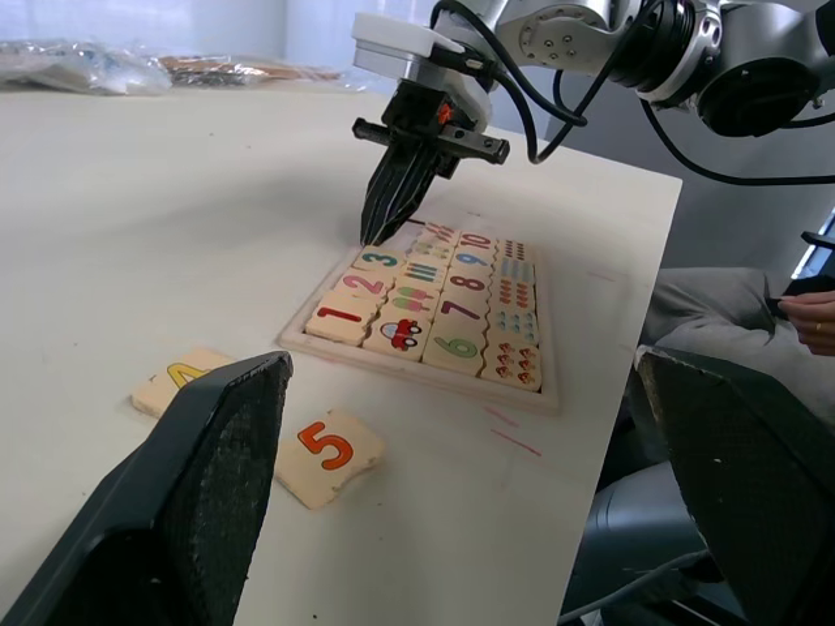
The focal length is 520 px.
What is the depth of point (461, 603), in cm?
14.2
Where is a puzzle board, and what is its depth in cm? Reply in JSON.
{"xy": [441, 309], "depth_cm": 27.5}
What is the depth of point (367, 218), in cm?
32.7
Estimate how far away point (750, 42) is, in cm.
31.3
